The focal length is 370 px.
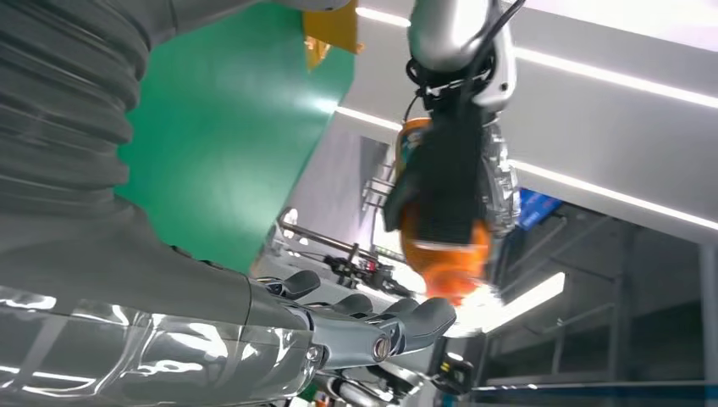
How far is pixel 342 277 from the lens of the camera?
2.014m

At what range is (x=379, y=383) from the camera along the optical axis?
179.6 cm

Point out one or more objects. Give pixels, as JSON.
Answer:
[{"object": "bottle", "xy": [444, 254]}]
